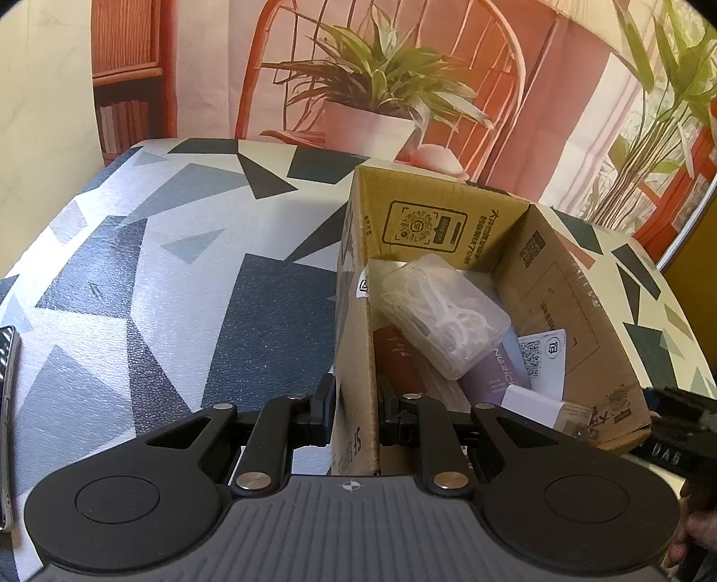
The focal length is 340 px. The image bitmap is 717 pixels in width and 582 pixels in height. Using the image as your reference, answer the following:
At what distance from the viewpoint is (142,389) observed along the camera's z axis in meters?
0.172

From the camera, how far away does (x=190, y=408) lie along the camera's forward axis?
17.4cm

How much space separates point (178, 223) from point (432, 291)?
0.806ft

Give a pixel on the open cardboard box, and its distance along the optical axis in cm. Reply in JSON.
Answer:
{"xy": [578, 313], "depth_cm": 18.4}

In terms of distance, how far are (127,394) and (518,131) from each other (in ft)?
1.835

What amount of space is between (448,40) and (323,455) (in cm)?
47.7

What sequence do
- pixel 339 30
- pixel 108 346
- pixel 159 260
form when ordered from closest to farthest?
pixel 108 346 < pixel 159 260 < pixel 339 30

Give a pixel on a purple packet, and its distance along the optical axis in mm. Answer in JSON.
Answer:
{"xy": [497, 371], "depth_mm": 189}

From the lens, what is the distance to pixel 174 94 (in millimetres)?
384

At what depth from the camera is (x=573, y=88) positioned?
33.3 cm

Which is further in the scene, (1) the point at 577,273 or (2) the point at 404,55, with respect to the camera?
(2) the point at 404,55

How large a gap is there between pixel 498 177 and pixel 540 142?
9.5 centimetres

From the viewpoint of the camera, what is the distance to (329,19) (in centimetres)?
31.8

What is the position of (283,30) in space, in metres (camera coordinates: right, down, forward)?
(-0.095, -0.357, 0.329)

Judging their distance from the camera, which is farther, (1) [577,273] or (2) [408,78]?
(2) [408,78]

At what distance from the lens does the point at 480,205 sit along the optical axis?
9.71 inches

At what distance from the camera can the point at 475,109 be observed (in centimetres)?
39.8

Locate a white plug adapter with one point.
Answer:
(533, 405)

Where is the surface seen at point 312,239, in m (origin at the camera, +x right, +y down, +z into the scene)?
(-0.039, -0.052, 0.301)

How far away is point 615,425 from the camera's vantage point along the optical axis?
0.132 metres

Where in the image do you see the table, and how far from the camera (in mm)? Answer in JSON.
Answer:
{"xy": [179, 291], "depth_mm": 232}
